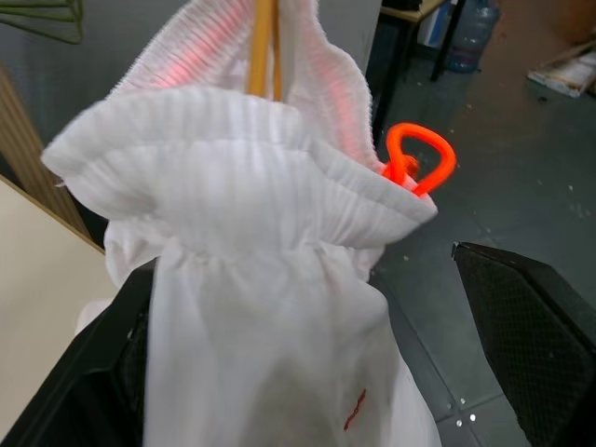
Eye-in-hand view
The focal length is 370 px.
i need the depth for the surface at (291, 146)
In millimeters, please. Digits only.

74

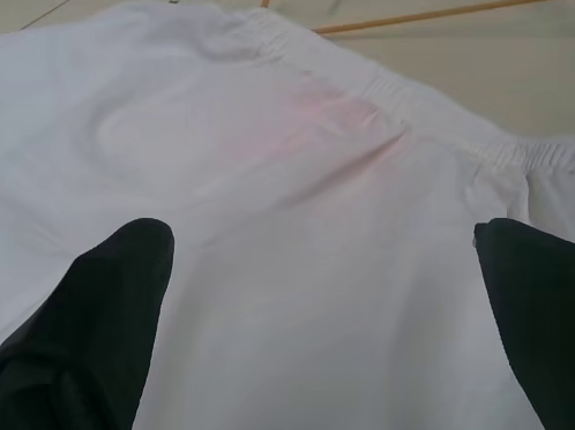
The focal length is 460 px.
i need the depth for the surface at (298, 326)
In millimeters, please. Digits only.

165

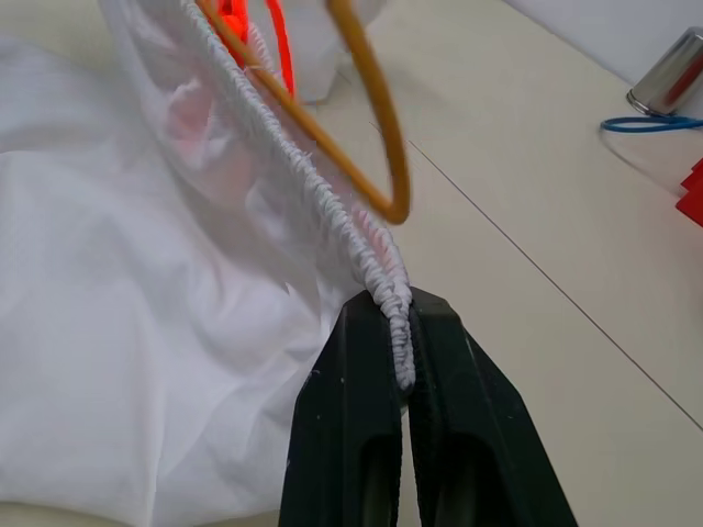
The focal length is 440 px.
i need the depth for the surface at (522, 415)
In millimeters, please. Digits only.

63

